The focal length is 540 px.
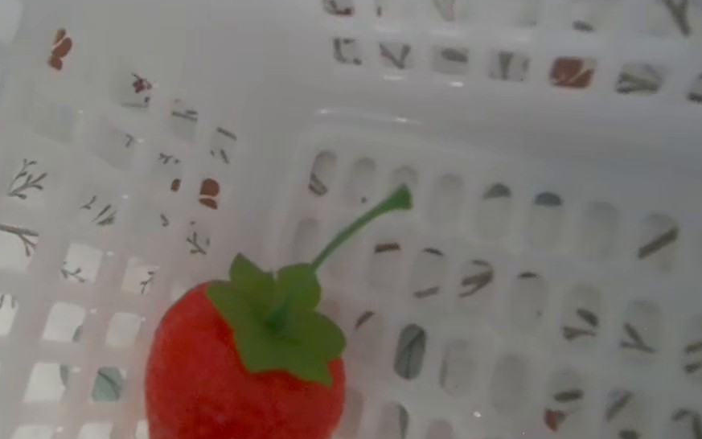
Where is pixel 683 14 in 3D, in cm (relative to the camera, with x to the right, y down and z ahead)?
(4.8, -2.9, 9.3)

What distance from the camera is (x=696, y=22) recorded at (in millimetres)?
95

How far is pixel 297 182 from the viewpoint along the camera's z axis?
0.454 feet

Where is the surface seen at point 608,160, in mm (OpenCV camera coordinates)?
(49, -11, 121)

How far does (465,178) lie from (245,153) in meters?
0.051

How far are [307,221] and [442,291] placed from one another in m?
0.035

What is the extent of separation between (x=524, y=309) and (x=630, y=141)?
36 mm

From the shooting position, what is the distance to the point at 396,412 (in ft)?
0.397

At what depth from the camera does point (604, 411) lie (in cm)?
11.4

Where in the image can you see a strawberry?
[236,416]

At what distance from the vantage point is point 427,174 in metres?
0.130

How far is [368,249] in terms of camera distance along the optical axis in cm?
12.9

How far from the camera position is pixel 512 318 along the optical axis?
12.0 centimetres

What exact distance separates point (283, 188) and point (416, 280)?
0.039 meters

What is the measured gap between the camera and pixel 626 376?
0.115m
